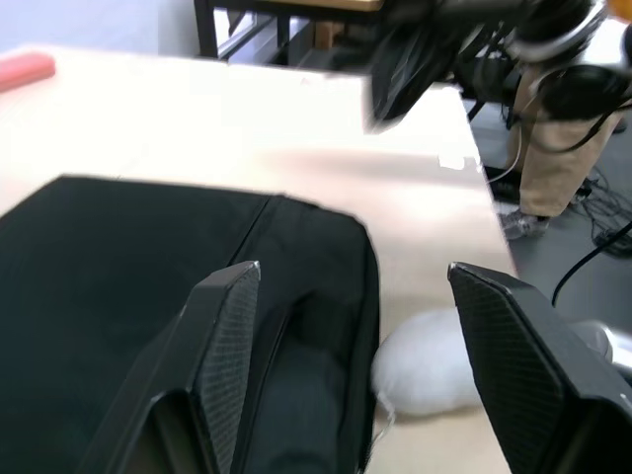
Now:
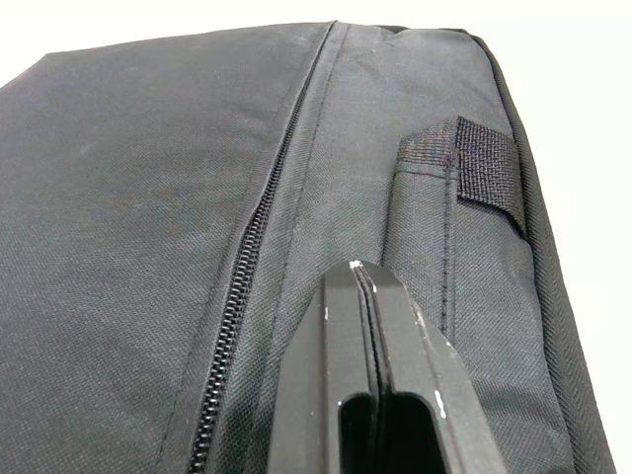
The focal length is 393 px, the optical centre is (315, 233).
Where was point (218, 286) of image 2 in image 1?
[149, 399]
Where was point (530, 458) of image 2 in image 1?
out of view
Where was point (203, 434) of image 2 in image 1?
out of view
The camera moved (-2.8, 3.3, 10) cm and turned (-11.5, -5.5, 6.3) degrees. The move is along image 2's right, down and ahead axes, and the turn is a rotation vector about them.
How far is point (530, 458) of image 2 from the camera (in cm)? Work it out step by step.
In image 1: out of view, so can't triangulate
Estimated depth ≈ 8.0 cm
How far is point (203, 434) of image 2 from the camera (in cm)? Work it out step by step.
In image 1: out of view, so can't triangulate
Estimated depth ≈ 7.4 cm
